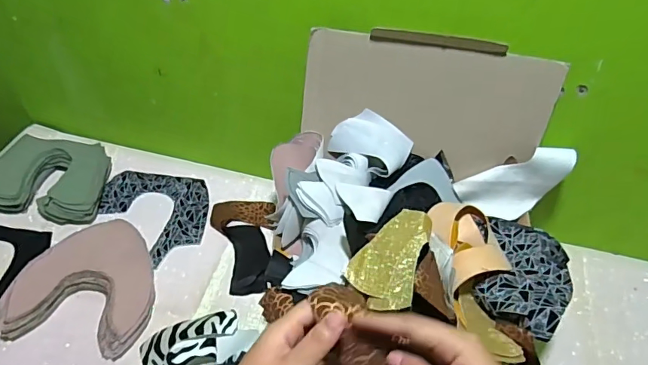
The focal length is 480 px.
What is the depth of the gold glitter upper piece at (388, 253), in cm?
52.6
